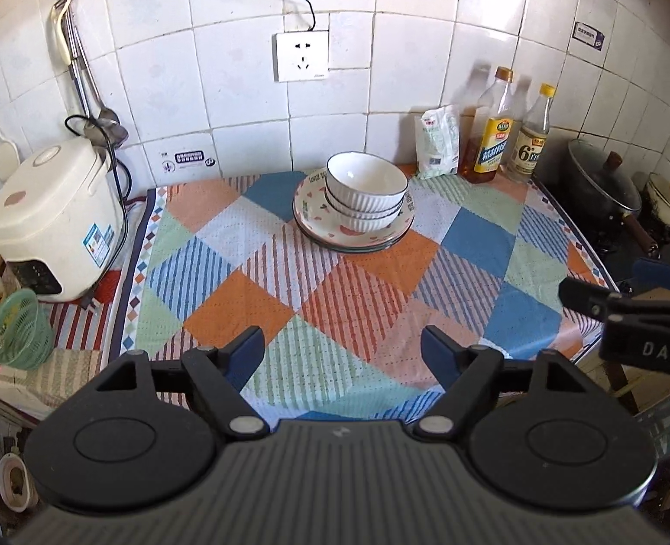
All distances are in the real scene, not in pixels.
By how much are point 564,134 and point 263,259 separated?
806 mm

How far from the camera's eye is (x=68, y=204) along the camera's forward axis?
0.353 m

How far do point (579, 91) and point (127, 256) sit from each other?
107.0 centimetres

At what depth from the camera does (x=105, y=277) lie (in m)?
0.478

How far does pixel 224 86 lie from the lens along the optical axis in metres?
0.477

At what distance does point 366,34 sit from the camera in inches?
17.24

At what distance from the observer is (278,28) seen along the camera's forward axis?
1.345 ft

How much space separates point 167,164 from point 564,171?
91.0 cm

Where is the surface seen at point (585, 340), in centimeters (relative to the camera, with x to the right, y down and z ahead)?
(47.4, 13.6, 46.9)

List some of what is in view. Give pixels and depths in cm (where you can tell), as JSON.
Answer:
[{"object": "green basket", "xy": [17, 330]}, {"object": "white pouch", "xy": [439, 141], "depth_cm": 58.1}, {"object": "socket", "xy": [300, 56], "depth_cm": 45.4}, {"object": "white tiled wall", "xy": [231, 78], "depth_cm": 46.9}, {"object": "white rice cooker", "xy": [53, 213]}, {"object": "glass lid", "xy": [603, 183]}]

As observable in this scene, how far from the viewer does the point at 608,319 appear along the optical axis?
10.8cm

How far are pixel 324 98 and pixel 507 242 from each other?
0.433m

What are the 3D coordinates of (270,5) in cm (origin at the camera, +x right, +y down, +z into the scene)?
(-10.5, -41.9, 37.4)

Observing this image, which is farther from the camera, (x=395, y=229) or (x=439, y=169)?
(x=439, y=169)

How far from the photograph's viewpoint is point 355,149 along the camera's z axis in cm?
63.3

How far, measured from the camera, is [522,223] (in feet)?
1.890

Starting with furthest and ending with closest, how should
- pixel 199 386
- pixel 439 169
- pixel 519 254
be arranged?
1. pixel 439 169
2. pixel 519 254
3. pixel 199 386

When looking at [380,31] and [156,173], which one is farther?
[156,173]
